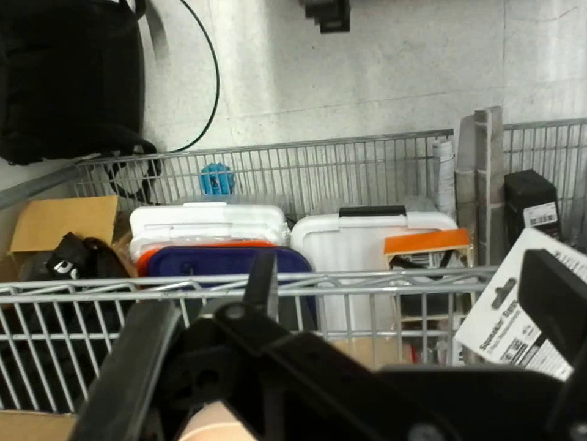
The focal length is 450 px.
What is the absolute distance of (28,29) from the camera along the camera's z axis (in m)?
0.710

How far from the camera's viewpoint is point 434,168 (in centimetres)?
87.2

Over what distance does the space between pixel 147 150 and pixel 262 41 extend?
0.354 m

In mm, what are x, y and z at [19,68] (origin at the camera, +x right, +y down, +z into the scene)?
(-415, -230, 709)

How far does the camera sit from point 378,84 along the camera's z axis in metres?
0.959

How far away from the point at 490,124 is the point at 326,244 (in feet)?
1.172

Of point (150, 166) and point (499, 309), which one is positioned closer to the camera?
point (499, 309)

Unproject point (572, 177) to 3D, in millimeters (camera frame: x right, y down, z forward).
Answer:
(574, -89, 891)

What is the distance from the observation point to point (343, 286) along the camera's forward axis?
1.163 feet

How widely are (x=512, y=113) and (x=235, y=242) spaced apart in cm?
63.9

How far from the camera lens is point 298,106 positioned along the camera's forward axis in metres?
1.006

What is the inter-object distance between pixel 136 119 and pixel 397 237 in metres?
0.646

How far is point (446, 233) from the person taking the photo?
2.374 ft

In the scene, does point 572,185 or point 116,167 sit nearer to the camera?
point 572,185

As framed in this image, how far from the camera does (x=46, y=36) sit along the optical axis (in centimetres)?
74.3

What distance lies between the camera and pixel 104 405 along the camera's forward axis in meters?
0.084

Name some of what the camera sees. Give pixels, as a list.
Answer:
- peach bowl [217,424]
- white tag [520,312]

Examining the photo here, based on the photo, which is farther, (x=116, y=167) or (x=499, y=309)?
(x=116, y=167)
